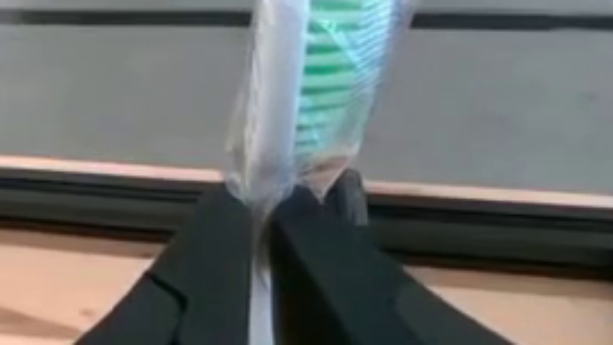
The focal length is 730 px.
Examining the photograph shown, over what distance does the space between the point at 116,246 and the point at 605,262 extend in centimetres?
18.8

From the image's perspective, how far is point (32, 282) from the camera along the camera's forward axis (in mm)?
293

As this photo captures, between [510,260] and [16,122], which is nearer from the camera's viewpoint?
[510,260]

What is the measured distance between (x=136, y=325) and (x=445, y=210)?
0.239m

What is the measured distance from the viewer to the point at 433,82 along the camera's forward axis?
68.96 inches

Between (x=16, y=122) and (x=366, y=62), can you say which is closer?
(x=366, y=62)

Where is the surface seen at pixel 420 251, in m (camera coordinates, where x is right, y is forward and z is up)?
(0.042, 0.295, -0.029)

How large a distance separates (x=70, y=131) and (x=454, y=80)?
0.895m

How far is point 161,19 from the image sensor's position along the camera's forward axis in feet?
6.423

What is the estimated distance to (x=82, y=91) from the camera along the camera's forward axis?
1.741 meters

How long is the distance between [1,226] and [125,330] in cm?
27.4

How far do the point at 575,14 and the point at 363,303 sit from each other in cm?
201.5

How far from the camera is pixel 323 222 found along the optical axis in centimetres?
9.3

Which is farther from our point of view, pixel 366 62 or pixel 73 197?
pixel 73 197

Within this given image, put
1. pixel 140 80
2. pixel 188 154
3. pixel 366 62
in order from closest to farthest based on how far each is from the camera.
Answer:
1. pixel 366 62
2. pixel 188 154
3. pixel 140 80

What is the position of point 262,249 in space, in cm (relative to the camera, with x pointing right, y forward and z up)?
(-0.6, 9.2, -0.9)

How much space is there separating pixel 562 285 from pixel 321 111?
23.0 cm

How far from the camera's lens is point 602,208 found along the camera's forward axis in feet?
0.978

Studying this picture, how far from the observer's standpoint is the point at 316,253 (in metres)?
0.083

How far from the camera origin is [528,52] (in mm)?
1820

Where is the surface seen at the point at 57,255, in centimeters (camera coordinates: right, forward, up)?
(-10.5, 30.2, -3.5)

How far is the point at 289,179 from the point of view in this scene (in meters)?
0.094

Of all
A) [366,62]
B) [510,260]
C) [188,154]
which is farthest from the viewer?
[188,154]
